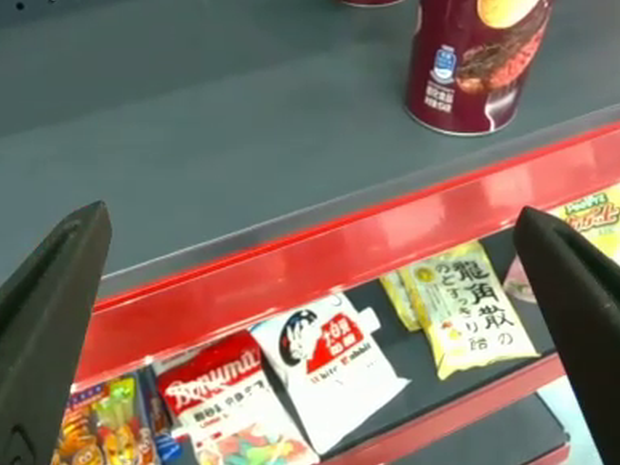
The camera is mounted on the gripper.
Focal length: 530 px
Q1. Kindly provide the distance between the surface at (173, 255) and the surface at (37, 105). Tell me briefly.
A1. Close to 17.7 cm.

Q2. Kindly provide the distance between the grey shelf at (165, 157) and the dark red can at (479, 45). Tell me briefly.
A2. Close to 17.7 cm.

Q3. Kindly provide the distance between the surface at (396, 350) and the surface at (591, 321). Tell me briefly.
A3. Close to 58.7 cm.

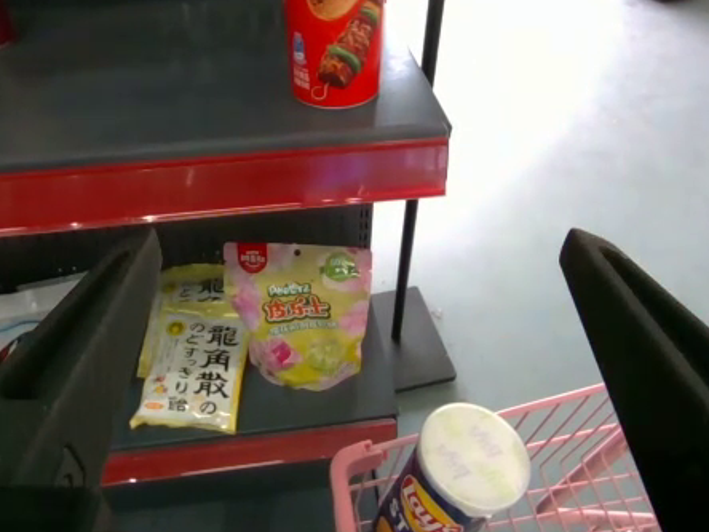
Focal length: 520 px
Q4. Kindly provide the distance between the white lid at (457, 473) and the surface at (677, 13). Tell me briefly.
A4. Close to 343.1 cm.

Q5. Kindly provide the distance between the surface at (685, 291) and the surface at (617, 114). Tell me briefly.
A5. Close to 94.9 cm.

Q6. Kindly provide the distance between the surface at (586, 142) and the surface at (278, 7). Tell me briefly.
A6. Close to 187.8 cm.

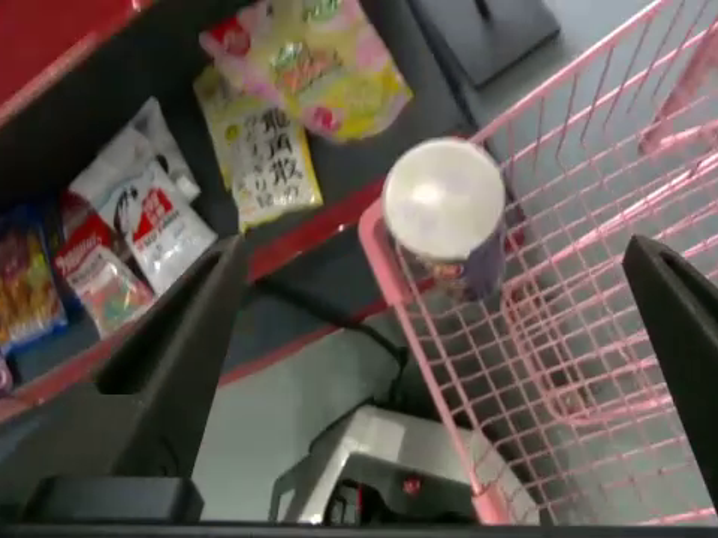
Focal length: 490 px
Q7. Kindly provide the distance between the purple can at (446, 209) and the surface at (17, 126). Tell me briefly.
A7. Close to 74.7 cm.

Q8. Kindly provide the distance between the surface at (700, 292) and the surface at (582, 97). Tell me briefly.
A8. Close to 110.5 cm.

Q9. Kindly provide the distance between the surface at (89, 144) and the surface at (96, 342). Tell me briefly.
A9. Close to 31.5 cm.

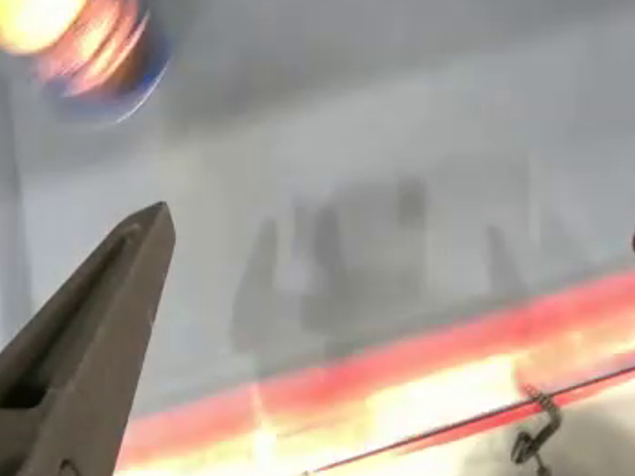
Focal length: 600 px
Q10. Kindly provide the distance between the surface at (573, 363) and the blue can at (53, 6). Tell me briefly.
A10. Close to 27.6 cm.

Q11. Kindly provide the distance between the surface at (568, 41) and the surface at (96, 138). Tell me briefly.
A11. Close to 25.7 cm.

Q12. Kindly provide the distance between the surface at (432, 335) and the surface at (376, 244). Tell me briefly.
A12. Close to 5.1 cm.

